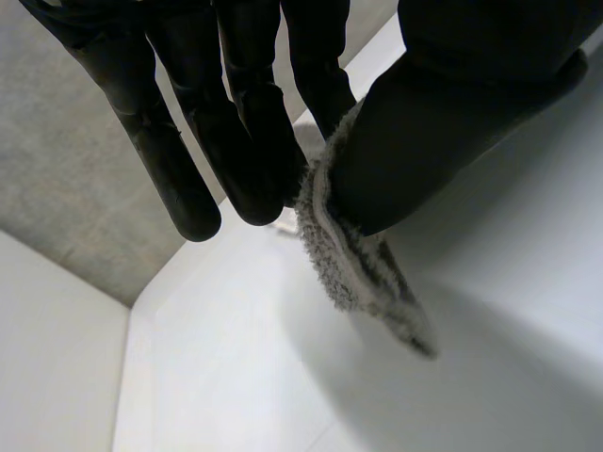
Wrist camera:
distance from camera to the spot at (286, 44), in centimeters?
66.8 centimeters
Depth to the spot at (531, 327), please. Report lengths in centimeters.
17.5 centimeters
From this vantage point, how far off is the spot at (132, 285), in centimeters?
68.3 centimeters
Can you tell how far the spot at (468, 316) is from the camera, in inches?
7.9 inches
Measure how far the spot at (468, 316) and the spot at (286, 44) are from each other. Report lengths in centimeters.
61.7 centimeters
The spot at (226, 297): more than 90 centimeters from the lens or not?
nope
